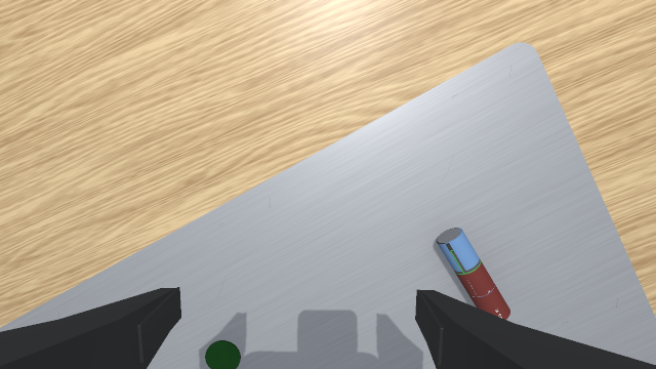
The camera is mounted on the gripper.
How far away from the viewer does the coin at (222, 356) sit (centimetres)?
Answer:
It's roughly 22 cm from the lens.
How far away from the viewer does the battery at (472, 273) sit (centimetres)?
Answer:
It's roughly 19 cm from the lens.
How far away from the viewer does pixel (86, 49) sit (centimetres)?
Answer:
It's roughly 20 cm from the lens.
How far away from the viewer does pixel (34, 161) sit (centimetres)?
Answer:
It's roughly 21 cm from the lens.
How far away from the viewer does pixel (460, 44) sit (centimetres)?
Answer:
It's roughly 19 cm from the lens.
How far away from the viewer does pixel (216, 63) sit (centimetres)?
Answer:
It's roughly 20 cm from the lens.
